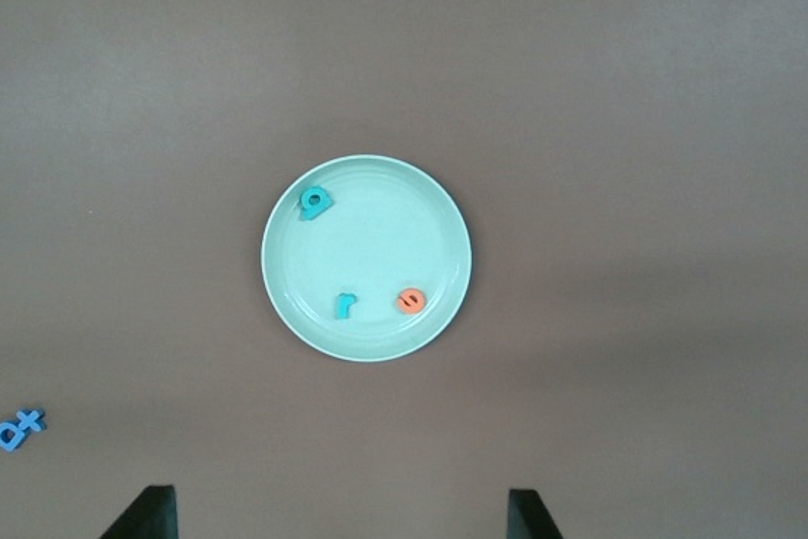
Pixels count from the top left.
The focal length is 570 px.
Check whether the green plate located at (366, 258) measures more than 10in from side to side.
No
